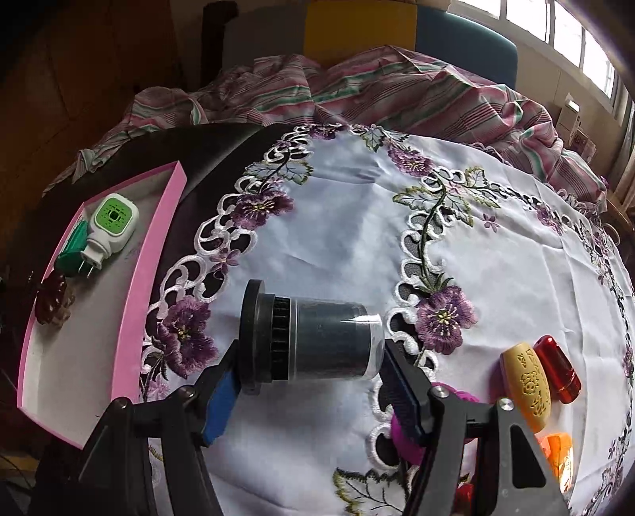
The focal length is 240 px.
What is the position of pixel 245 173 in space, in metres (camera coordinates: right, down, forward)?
(-0.078, -0.122, 0.260)

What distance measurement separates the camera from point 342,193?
236 millimetres

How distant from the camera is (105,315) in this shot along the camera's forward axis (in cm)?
16.0

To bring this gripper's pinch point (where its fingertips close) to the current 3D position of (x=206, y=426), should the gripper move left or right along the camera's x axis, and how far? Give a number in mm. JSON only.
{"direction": "left", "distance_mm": 35}

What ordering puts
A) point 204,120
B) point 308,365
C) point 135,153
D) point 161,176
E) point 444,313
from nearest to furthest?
1. point 308,365
2. point 444,313
3. point 161,176
4. point 135,153
5. point 204,120

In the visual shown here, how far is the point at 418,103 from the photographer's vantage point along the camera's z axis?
0.380 metres

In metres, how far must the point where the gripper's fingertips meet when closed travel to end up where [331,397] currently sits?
0.039

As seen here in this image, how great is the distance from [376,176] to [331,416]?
238mm

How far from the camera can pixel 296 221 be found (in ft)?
0.700

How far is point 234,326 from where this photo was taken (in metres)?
0.160

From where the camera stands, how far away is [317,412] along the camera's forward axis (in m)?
0.130

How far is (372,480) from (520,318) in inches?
7.07

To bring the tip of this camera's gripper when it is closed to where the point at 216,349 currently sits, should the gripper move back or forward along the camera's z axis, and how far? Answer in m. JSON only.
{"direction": "forward", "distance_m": 0.021}

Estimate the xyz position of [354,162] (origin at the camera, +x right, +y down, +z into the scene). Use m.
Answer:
(0.051, -0.138, 0.267)

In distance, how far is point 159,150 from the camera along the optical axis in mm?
356

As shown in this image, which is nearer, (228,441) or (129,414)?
(129,414)

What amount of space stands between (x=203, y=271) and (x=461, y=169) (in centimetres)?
34.0

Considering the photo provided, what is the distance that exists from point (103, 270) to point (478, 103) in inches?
24.85

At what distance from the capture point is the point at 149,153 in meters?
0.358

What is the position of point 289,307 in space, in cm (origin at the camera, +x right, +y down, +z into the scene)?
(-1.0, 1.3, 10.5)

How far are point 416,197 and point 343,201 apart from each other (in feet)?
0.272

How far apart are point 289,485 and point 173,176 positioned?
291 mm

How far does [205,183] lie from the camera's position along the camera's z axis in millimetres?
260

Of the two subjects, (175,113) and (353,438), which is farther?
(175,113)

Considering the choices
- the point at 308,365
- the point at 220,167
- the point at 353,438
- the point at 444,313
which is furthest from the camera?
the point at 220,167

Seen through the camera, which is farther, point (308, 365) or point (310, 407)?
point (310, 407)

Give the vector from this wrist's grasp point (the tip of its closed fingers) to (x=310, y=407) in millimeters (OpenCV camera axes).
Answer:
(-2, 41, 3)
